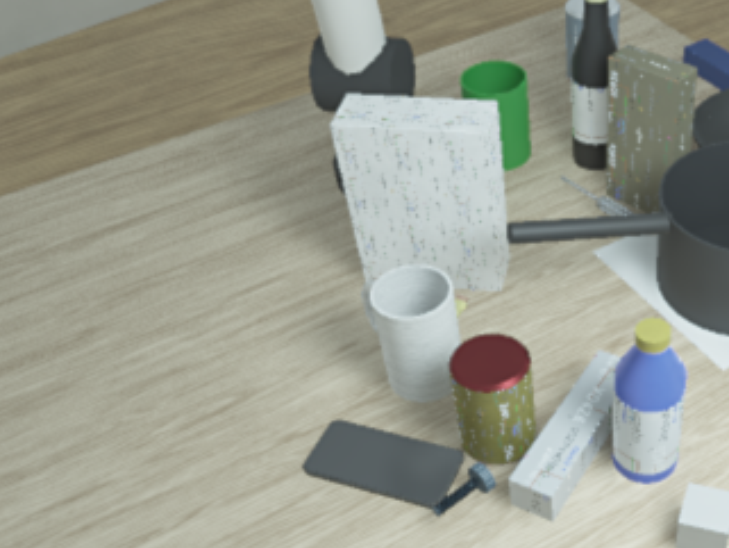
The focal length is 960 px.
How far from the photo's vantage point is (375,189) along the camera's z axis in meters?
1.04

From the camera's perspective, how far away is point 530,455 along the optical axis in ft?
2.78

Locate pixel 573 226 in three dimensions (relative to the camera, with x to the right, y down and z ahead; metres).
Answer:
(0.205, -0.048, 0.941)

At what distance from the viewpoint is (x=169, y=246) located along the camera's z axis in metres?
1.24

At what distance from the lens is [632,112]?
108.5cm

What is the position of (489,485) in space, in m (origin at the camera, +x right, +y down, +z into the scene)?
(0.112, 0.191, 0.858)

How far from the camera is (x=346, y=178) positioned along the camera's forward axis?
1043mm

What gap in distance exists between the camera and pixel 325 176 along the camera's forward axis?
1307mm

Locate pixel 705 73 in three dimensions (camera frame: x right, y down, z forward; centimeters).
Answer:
(48.2, -28.6, 134.9)

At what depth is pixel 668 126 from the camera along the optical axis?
3.458 feet

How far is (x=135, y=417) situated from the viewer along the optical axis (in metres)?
1.03

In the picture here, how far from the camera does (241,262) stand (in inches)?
47.06
